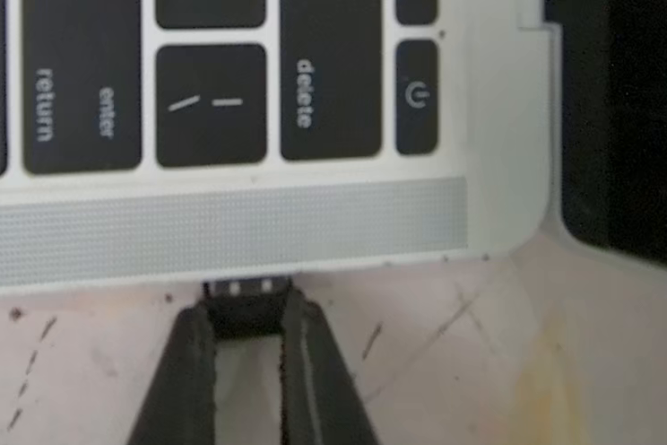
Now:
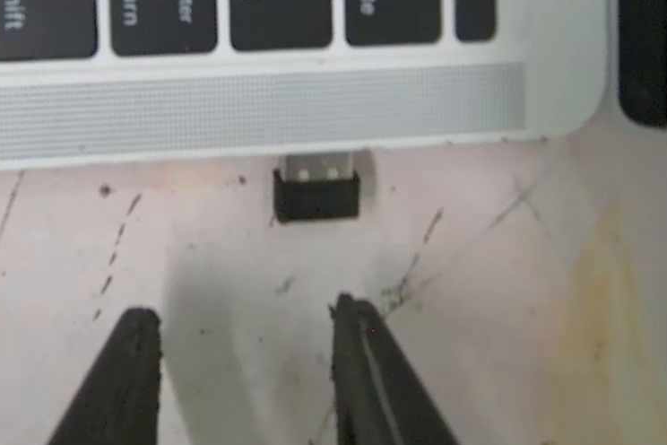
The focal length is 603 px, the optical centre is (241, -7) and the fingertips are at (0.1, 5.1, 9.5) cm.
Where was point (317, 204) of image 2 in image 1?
[251, 316]
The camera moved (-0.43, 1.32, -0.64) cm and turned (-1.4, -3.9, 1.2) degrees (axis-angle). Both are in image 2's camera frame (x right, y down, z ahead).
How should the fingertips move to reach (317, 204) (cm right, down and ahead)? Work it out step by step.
Match in image 1: (251, 316)
Lens distortion: small
Without the rotation = (251, 316) rotated by (1.4, 3.9, -1.2) degrees = (298, 298)
Shift in y = 298 - 204 = 94 px
Pixels from centre = 298 - (-7) = 305 px
Depth = (focal length * move down - pixels from centre * move ahead) / shift = (603 * 1.32 - 305 * (-0.64)) / 94 = (795.96 - (-195.2)) / 94 = 991.16 / 94 = 10.5 cm
Right of the camera ≈ 1.3 cm
Down from the camera ≈ 3.4 cm
From the fingertips = (right, down, depth) - fingertips = (1.3, 3.4, 10.5) - (0.1, 5.1, 9.5) = (1.2, -1.7, 1.0) cm
Would the fingertips close on that exact spot? no
